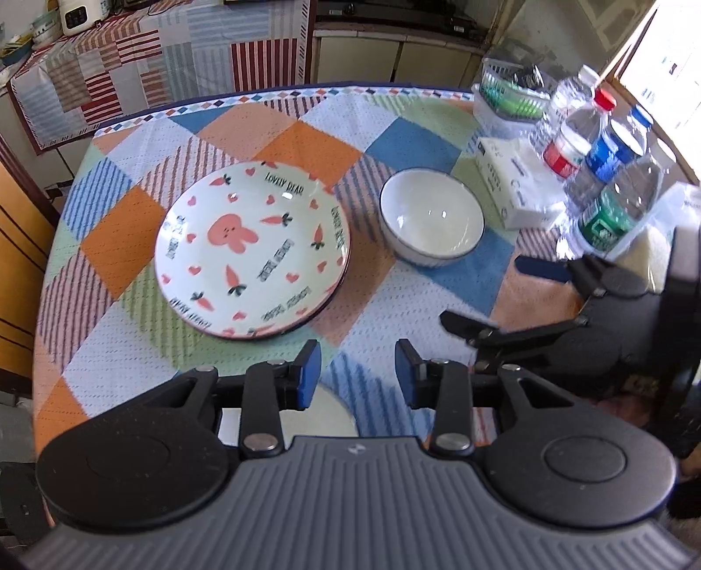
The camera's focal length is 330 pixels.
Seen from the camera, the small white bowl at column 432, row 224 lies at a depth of 36.6 cm.
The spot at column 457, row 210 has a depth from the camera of 35.8 cm.
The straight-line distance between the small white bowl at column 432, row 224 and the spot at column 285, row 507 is 35.1 cm.
